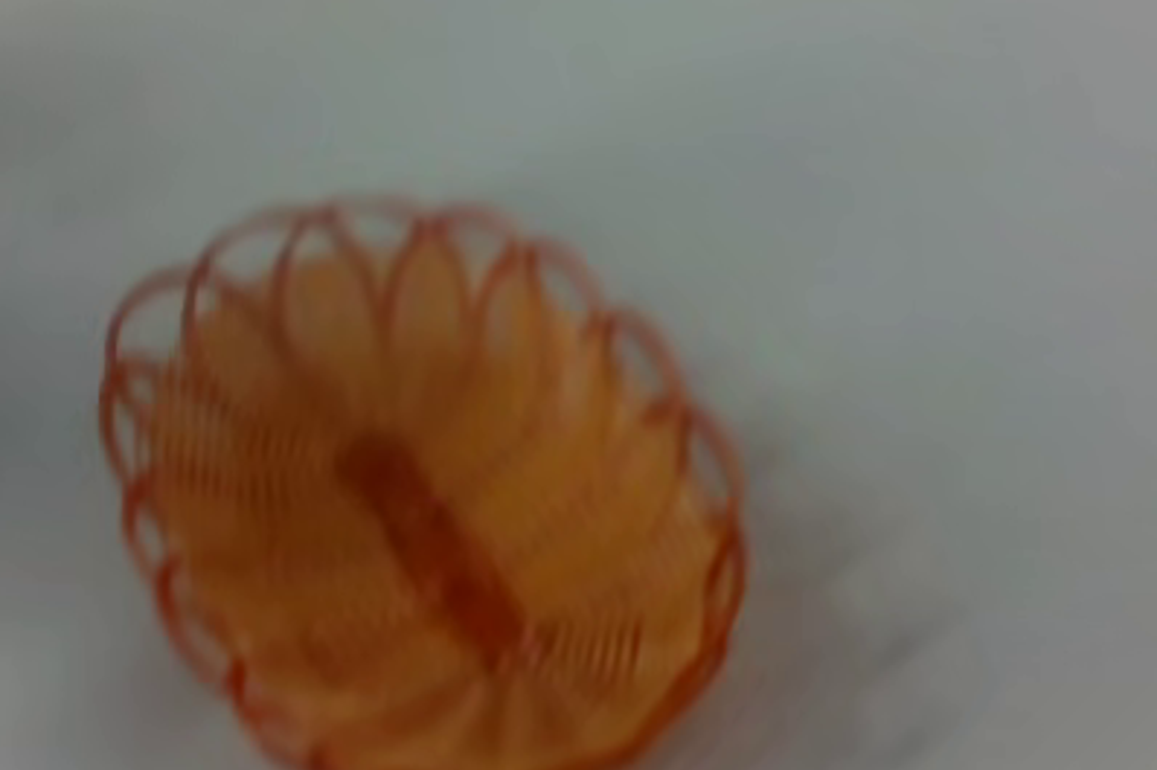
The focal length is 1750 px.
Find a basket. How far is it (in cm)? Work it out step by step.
Position in the image: (434, 539)
Opposite edges: (170, 626), (677, 373)
Size in pixels = √((677 - 170)² + (626 - 373)²) = 567 px
Real size ≈ 13.8 cm
Depth = focal length · real size / size in pixels = 1750 · 13.8 / 567 = 42.6 cm
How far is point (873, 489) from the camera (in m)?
0.405
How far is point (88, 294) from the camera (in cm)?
49.4
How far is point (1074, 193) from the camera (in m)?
0.445
